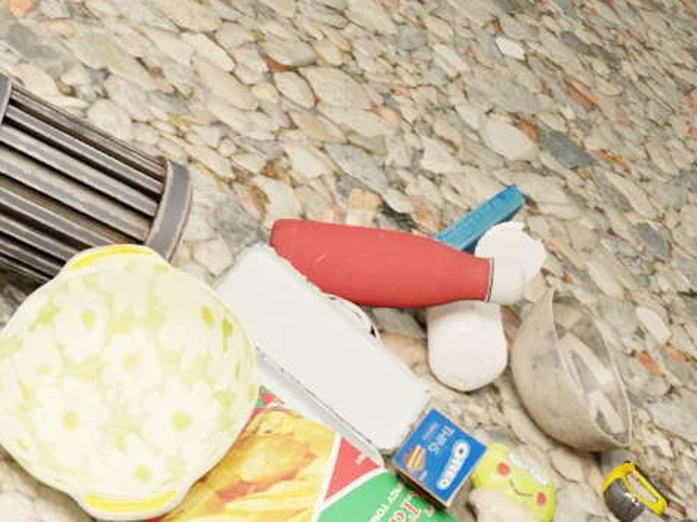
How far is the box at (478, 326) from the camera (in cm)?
132.5
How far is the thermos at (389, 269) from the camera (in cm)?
126.3
